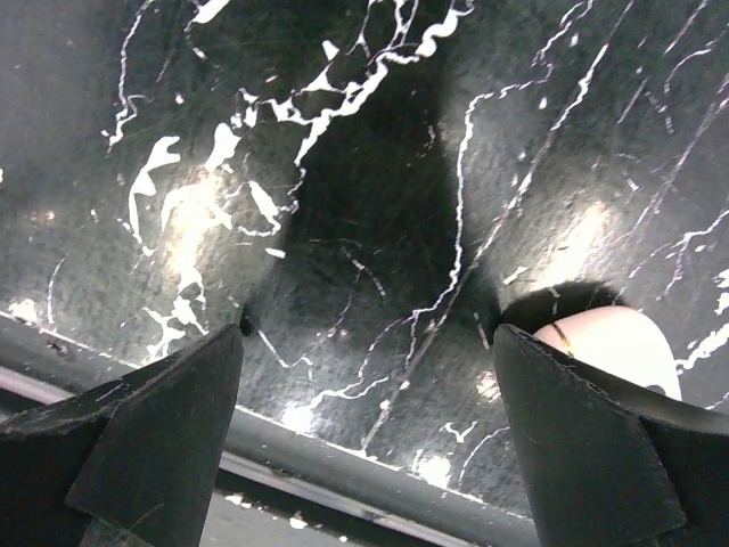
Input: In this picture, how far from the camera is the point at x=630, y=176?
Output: 0.132 m
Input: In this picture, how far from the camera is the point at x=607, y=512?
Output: 0.078 m
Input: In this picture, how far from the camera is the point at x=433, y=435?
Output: 0.168 m
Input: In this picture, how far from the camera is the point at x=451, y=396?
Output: 0.162 m
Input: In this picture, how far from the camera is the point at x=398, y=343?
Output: 0.155 m
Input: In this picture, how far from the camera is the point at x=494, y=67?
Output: 0.123 m
